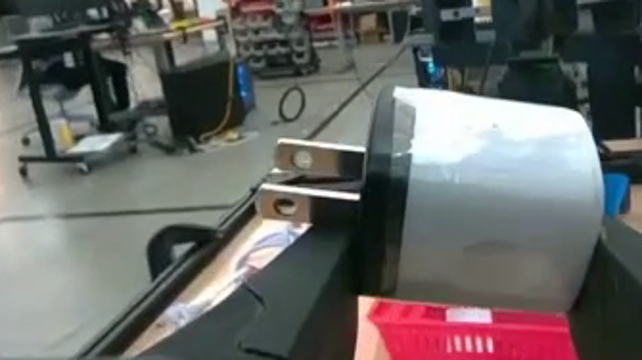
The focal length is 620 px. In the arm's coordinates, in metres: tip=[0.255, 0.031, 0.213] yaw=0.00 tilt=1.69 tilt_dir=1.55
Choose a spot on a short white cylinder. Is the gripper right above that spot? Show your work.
Short white cylinder: at (487, 202)
Spot straight below the gripper: (463, 228)
Gap right in the image ~ 0.003 m
Gap up in the image ~ -0.017 m, ignoring height (the point only appears above the landing spot because of the viewpoint)
Image right, in the arm's axes = (cos(yaw), sin(yaw)) = (cos(0.00), sin(0.00)) = (1.000, 0.000)
Image up, in the arm's axes = (-sin(yaw), cos(yaw)) = (0.000, 1.000)
Move = gap right * image right + gap up * image up = 0.003 * (1.000, 0.000) + (-0.017) * (0.000, 1.000) = (0.003, -0.017) m
Target = tip + move = (0.255, 0.031) + (0.003, -0.017) = (0.258, 0.014) m
Length of the move = sqrt(0.003**2 + (-0.017)**2) = 0.017 m
Lined up (within 0.02 m)? 0.017 < 0.02, so yes
